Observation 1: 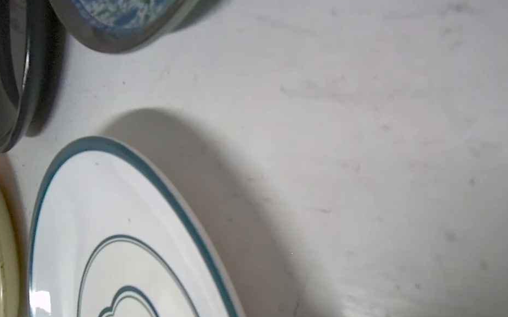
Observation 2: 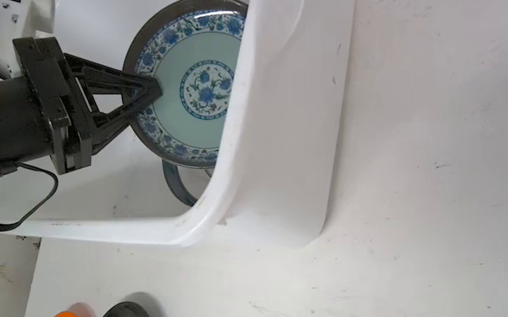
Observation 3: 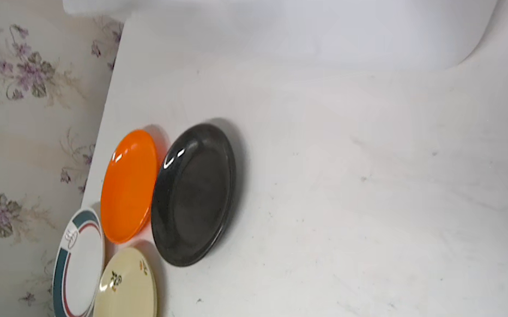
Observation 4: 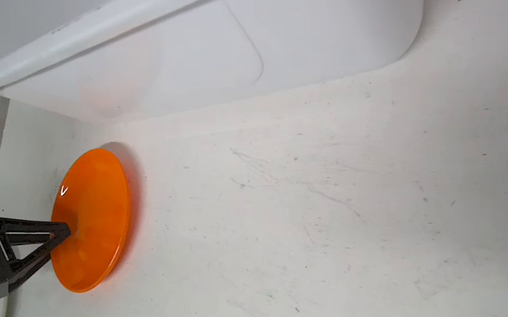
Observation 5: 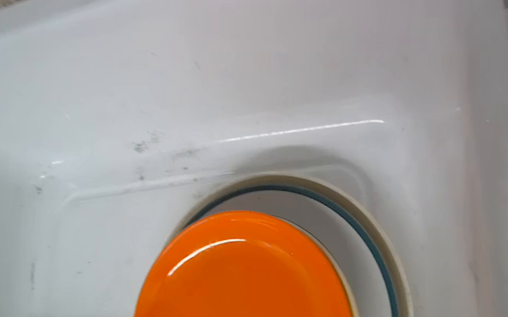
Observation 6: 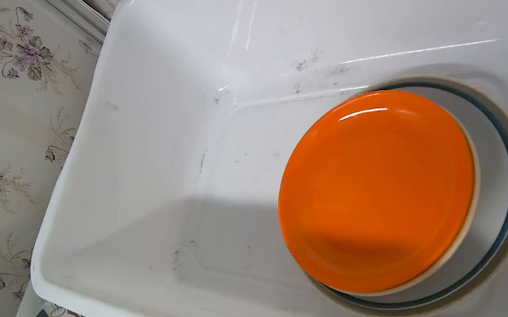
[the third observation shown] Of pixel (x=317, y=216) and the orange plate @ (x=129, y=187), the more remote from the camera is the orange plate @ (x=129, y=187).
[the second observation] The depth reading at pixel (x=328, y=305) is 28.2 cm.
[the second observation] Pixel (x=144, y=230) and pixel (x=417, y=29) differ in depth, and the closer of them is pixel (x=144, y=230).
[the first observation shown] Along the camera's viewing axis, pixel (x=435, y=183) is 7.1 cm out.
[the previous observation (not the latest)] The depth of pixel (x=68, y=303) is 34.2 cm.
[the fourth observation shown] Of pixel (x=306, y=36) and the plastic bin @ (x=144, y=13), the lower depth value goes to the plastic bin @ (x=144, y=13).
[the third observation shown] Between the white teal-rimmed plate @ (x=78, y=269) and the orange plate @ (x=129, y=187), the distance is 18.5 cm.
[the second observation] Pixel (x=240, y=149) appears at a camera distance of 20.0 cm.
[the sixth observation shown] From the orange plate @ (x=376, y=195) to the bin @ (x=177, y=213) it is 26.5 cm.
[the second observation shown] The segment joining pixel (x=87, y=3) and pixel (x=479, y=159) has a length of 50.4 cm.
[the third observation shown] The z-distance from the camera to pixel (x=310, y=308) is 28.1 cm.
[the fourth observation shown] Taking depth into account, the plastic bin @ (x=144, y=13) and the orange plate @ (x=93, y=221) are 30.9 cm apart.
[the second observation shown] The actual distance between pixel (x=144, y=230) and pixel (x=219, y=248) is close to 17.7 cm.
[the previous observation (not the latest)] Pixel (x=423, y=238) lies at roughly 25.1 cm from the camera.
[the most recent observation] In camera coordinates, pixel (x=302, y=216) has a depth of 30.8 cm.
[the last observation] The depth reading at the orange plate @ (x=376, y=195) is 28.0 cm.
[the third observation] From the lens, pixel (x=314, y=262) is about 29.1 cm away.
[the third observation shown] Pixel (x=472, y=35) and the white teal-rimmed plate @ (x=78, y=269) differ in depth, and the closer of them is pixel (x=472, y=35).
